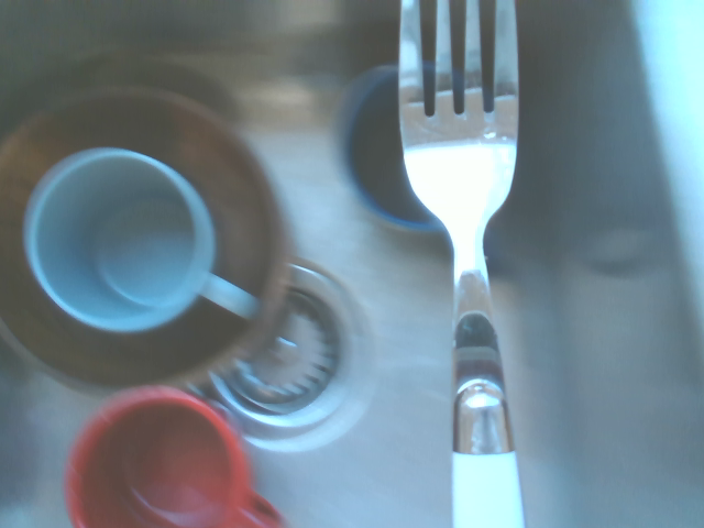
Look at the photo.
Operator: Depth reading at the light-blue mug at pixel column 119, row 239 in centimetres? Return JSON.
Robot: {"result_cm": 43.0}
Operator: How far does the camera sit from the red mug at pixel column 160, row 463 in centimetres? Return JSON.
Robot: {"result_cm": 40.3}
Operator: I'd like the distance from the camera to the spot at column 53, row 441. [centimetres] Return JSON.
Robot: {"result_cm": 42.7}
Operator: Calculate the distance from the light-blue mug at pixel column 119, row 239 to the spot at column 53, row 441. [centimetres] Return JSON.
Robot: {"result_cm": 13.5}
